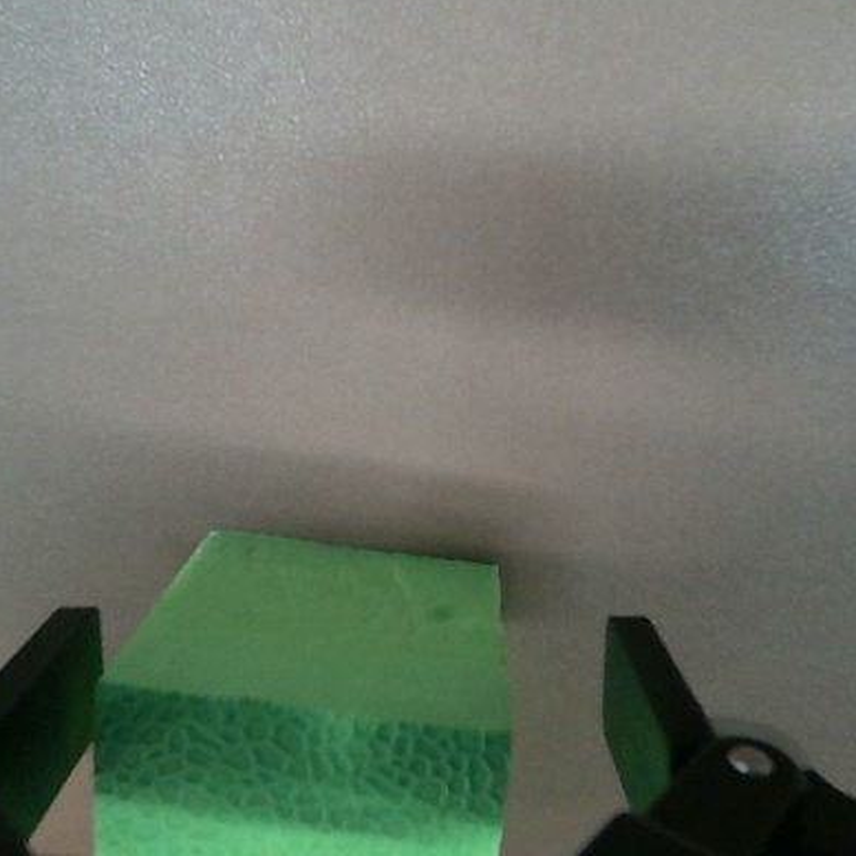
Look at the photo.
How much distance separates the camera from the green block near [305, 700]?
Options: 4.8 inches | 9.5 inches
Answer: 4.8 inches
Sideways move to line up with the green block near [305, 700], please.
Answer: 0.2 inches to the left
